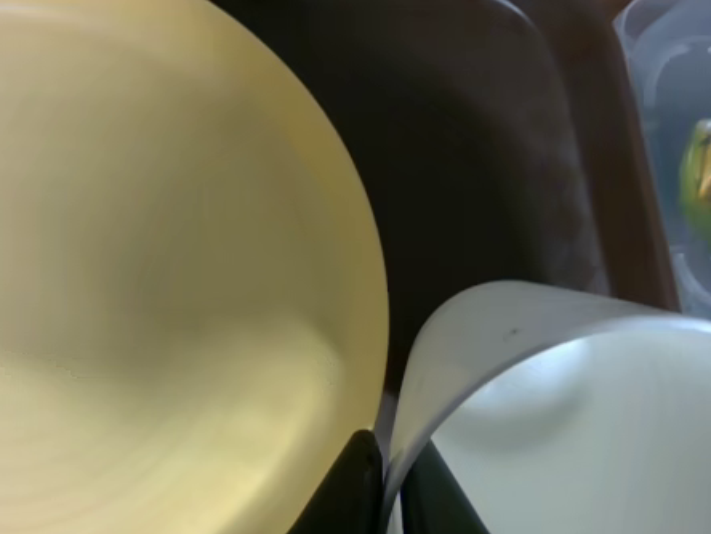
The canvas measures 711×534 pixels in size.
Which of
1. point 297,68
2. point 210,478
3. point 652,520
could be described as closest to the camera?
point 652,520

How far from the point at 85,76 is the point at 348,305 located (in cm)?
9.5

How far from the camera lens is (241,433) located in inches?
5.66

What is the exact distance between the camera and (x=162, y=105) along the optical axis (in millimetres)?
150

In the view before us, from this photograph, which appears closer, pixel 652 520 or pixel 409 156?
pixel 652 520

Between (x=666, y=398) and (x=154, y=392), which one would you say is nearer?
(x=666, y=398)

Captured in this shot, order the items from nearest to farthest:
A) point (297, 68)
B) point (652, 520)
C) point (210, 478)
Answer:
1. point (652, 520)
2. point (210, 478)
3. point (297, 68)

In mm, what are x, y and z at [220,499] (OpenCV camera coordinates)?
(-36, 62, 141)

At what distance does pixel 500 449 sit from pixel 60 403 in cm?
11.8

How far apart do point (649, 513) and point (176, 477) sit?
0.116 m

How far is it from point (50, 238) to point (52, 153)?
2.3 cm

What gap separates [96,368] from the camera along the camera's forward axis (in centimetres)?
14.0

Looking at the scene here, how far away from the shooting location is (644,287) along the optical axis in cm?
17.4

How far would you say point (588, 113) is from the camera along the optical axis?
179mm

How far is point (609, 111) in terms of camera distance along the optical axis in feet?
0.582

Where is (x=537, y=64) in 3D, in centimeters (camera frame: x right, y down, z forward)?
(6.4, -7.1, 17.9)

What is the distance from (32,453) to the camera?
5.28 inches

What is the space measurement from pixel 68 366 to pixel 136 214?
43mm

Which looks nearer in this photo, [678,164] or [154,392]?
[154,392]

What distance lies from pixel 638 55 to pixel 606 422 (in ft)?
0.447

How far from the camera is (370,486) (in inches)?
2.91

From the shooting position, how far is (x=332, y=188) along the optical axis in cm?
14.5

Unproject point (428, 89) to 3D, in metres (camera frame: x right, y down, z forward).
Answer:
(0.024, -0.058, 0.169)
